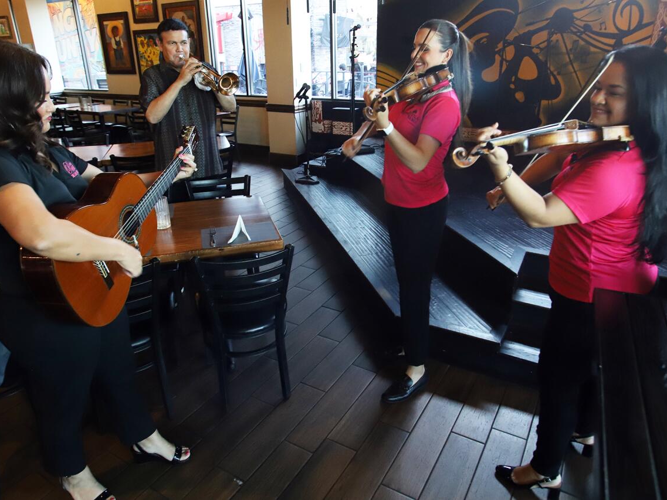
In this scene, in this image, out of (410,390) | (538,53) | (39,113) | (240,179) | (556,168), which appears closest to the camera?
(39,113)

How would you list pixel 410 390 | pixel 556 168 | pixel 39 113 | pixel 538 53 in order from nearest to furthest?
pixel 39 113 < pixel 556 168 < pixel 410 390 < pixel 538 53

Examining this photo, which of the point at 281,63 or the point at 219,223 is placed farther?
the point at 281,63

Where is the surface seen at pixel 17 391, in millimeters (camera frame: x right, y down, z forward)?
(-1414, 633, 1907)

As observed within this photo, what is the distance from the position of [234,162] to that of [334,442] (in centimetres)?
598

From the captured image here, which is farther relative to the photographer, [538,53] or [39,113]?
[538,53]

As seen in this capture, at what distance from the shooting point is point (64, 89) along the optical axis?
385 inches

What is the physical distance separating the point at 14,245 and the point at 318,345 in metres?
1.70

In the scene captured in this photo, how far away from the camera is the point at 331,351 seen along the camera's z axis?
2.47 metres

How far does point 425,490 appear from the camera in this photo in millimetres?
1639

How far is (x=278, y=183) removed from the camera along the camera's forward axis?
5867 millimetres

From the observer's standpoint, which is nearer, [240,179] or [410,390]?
[410,390]

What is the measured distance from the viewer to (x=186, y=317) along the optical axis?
2785 millimetres

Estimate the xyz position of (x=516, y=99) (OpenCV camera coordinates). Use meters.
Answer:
(1.70, -1.40, 4.00)

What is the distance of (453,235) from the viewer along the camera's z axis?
2.98 meters

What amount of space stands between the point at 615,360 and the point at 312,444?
1.29 metres

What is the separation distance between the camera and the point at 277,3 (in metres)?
5.88

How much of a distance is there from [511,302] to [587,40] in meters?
2.59

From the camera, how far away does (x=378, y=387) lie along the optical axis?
218 centimetres

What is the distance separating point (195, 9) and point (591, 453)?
26.1 ft

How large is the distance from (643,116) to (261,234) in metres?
1.52

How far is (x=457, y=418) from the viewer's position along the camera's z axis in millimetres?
1976

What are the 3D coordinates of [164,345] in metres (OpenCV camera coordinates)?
(-0.92, 0.52, 2.32)
